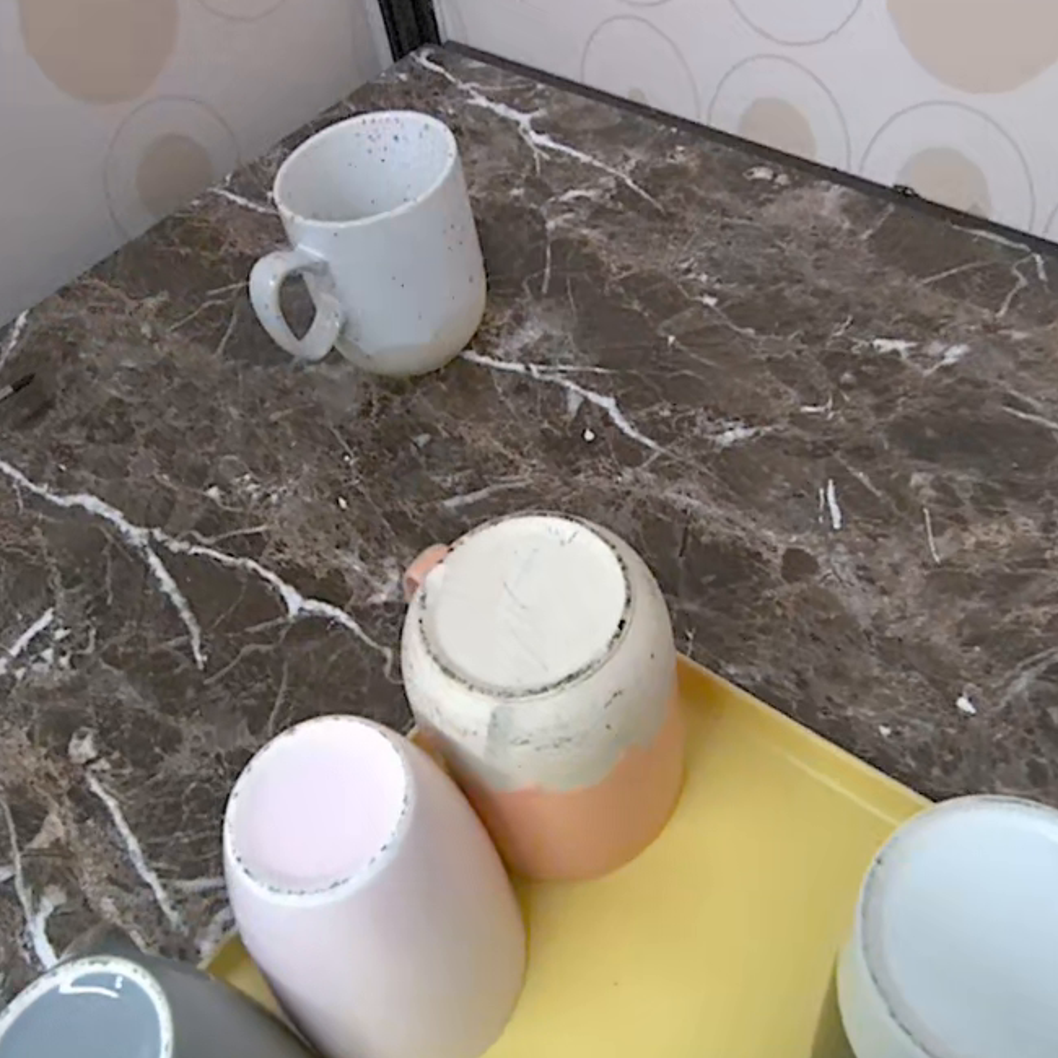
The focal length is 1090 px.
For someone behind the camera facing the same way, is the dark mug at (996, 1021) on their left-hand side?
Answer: no
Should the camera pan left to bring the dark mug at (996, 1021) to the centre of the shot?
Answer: no
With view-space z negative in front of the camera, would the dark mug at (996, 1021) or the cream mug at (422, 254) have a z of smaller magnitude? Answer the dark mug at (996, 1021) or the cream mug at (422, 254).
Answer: the dark mug
